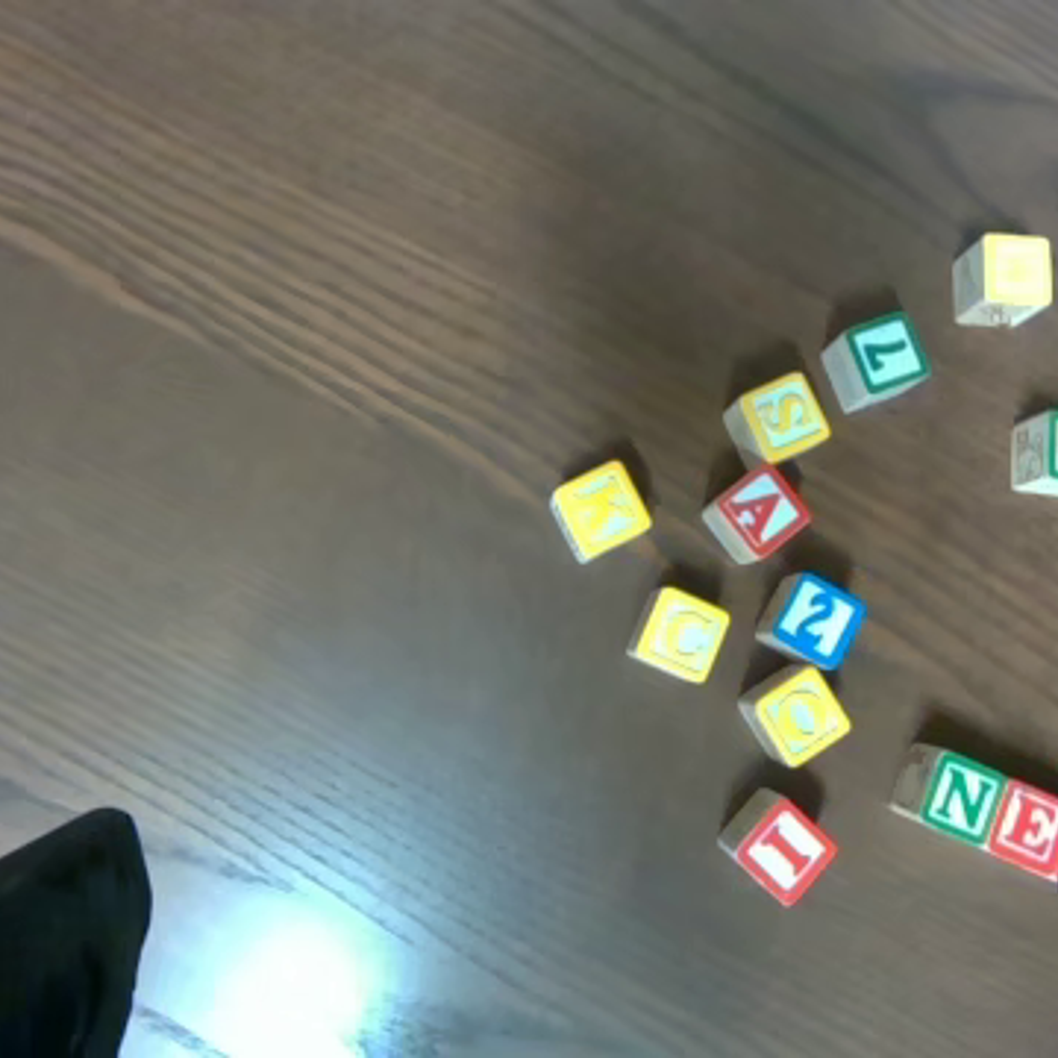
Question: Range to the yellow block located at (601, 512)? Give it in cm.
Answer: 37.7 centimetres

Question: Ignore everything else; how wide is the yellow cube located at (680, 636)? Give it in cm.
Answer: 3.1 centimetres

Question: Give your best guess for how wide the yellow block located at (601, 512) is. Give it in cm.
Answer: 3.3 centimetres

